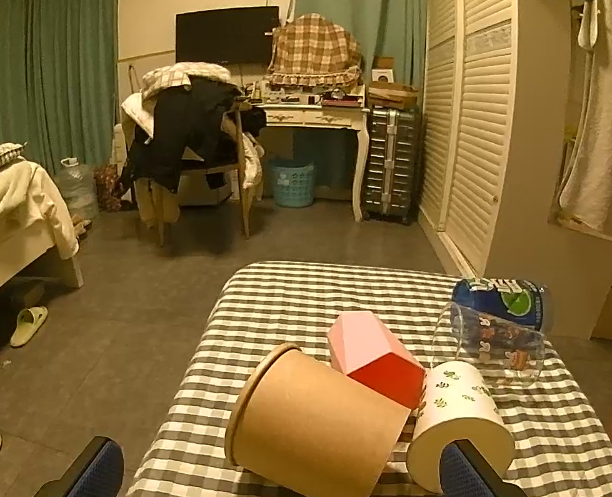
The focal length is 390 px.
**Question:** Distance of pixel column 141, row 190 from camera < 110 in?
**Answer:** Yes

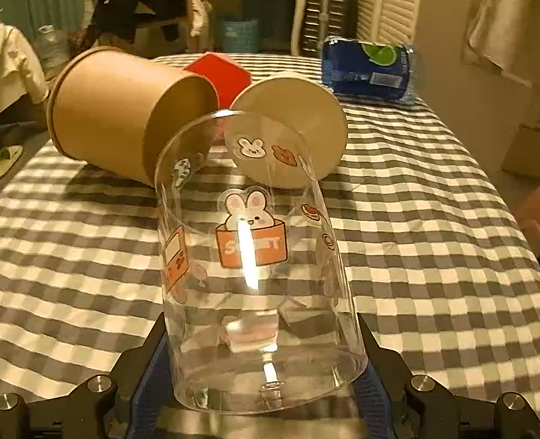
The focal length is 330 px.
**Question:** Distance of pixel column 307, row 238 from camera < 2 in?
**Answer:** No

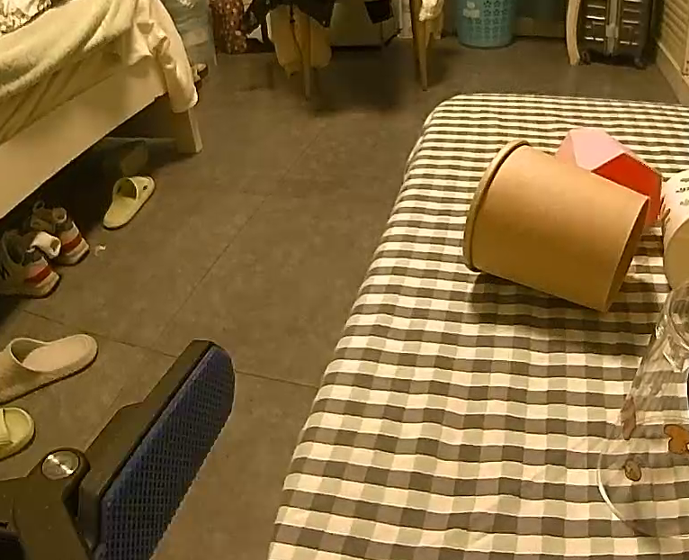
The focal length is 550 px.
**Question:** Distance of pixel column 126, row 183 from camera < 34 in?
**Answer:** No

